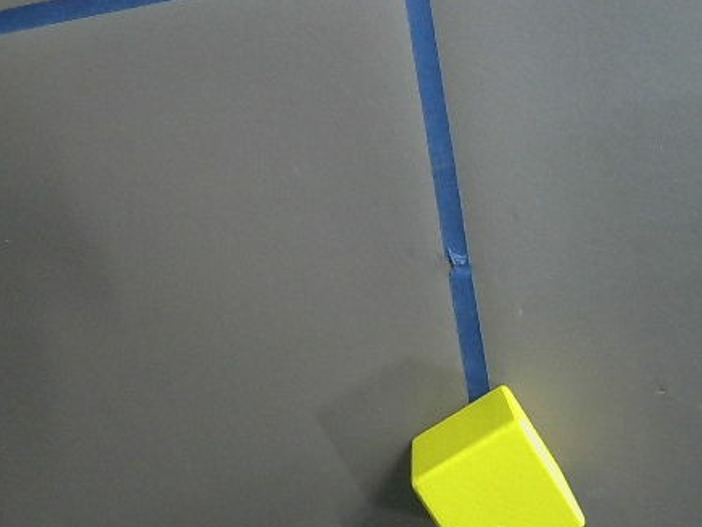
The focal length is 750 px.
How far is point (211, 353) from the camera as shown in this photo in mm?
331

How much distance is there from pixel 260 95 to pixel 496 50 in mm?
100

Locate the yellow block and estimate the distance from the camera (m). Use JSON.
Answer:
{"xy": [496, 485], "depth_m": 0.279}

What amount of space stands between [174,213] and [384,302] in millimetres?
98

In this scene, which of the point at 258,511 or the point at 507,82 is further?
the point at 258,511

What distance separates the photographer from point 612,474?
324mm

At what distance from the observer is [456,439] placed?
295 millimetres

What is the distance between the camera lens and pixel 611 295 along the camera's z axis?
0.316 metres

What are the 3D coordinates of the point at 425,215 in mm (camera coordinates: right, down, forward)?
(32, -20, 318)

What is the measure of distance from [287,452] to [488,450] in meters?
0.098

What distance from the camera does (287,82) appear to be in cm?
31.6

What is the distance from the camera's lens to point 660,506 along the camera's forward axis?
0.324 m

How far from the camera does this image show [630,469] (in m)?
0.323

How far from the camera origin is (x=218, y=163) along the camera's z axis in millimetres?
321

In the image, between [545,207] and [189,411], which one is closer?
[545,207]

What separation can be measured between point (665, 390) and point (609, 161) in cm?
10.1

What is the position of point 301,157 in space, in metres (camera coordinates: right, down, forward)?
(-0.021, -0.045, 0.318)
